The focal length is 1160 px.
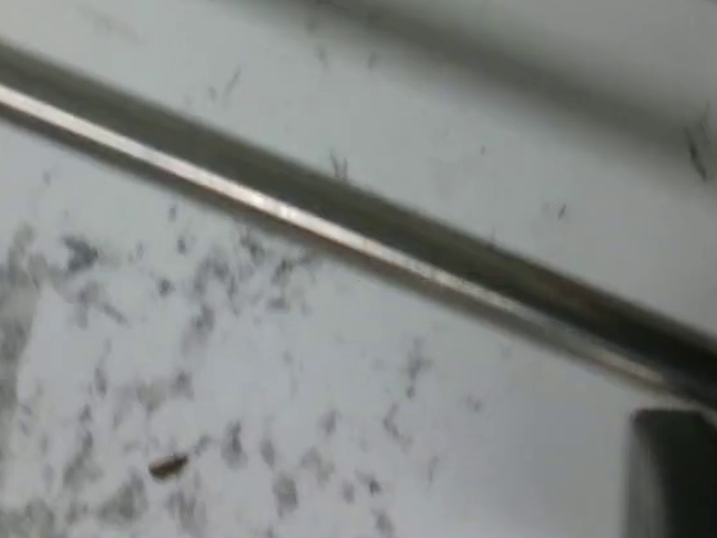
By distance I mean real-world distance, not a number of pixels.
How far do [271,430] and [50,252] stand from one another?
0.060 metres

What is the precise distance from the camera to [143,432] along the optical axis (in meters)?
0.239

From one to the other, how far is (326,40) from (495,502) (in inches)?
4.12

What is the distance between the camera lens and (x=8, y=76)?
0.250 meters

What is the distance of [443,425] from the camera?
0.242 meters

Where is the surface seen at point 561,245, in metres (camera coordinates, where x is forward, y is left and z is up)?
(0.250, -0.043, 0.005)

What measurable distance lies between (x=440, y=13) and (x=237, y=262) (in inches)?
2.81

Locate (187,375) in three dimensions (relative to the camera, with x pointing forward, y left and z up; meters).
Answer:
(0.241, 0.035, -0.022)

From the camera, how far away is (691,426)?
0.114 metres

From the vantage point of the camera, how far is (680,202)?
0.253 metres

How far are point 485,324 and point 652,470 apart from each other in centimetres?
13.6

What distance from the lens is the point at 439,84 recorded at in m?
0.254

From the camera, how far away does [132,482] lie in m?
0.237

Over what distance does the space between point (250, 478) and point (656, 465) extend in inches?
5.58

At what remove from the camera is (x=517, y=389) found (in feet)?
0.801

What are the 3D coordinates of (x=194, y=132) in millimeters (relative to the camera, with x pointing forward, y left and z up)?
(250, 36, 29)

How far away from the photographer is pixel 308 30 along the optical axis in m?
0.255

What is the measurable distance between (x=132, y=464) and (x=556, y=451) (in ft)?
0.283
